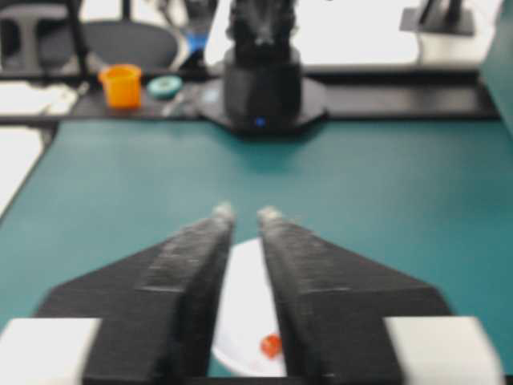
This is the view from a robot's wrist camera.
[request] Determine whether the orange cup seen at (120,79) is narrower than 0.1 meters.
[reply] yes
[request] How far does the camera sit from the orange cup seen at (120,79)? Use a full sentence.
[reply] The estimated depth of the orange cup seen at (120,79) from the camera is 833 millimeters.
